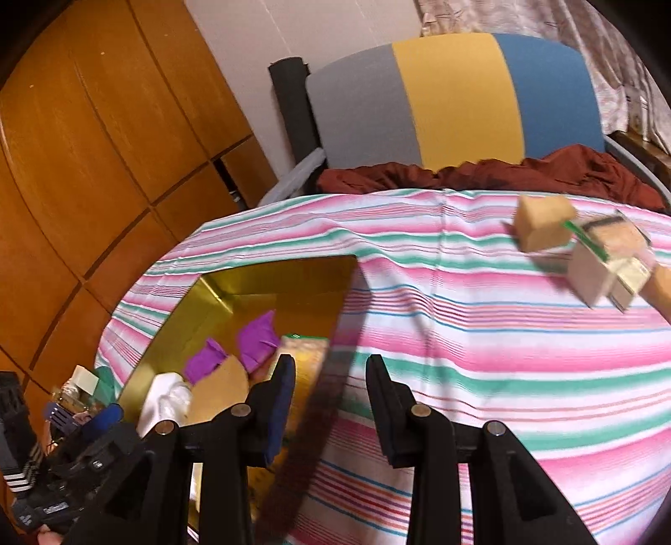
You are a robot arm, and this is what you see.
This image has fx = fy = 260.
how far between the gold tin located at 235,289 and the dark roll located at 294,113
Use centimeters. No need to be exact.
approx 96 cm
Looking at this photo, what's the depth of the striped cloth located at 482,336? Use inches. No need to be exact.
Close to 8 in.
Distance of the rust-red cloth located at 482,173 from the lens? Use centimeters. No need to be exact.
Close to 34 cm.
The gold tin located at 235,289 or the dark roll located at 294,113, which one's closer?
Going with the gold tin.
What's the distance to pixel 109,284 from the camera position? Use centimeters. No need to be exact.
It's 65 cm away.
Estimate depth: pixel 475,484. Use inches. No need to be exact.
2 in or so.
